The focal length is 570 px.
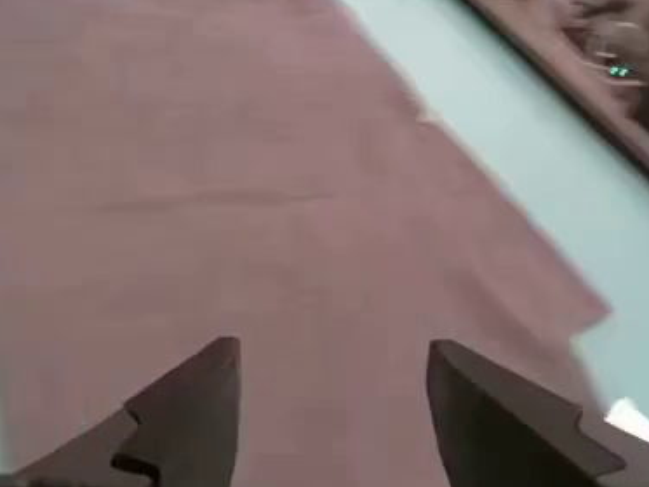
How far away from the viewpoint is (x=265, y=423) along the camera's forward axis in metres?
0.27

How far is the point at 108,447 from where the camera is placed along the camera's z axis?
0.06 m

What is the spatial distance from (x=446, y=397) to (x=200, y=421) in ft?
0.14

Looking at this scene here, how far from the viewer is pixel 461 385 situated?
3.49 inches

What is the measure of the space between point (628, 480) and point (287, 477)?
0.22 m

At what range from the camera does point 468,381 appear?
0.09 meters

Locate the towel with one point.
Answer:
(207, 178)

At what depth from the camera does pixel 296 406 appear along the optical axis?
0.928ft

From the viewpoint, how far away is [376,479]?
27.3 centimetres

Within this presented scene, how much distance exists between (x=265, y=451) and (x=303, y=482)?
0.02 m

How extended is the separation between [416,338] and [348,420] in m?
0.07

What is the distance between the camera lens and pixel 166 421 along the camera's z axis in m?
0.07

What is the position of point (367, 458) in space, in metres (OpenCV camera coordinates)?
(0.021, 0.107, 0.278)

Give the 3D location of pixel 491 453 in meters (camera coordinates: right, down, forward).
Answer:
(0.023, 0.030, 0.080)

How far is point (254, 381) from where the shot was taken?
0.28 metres
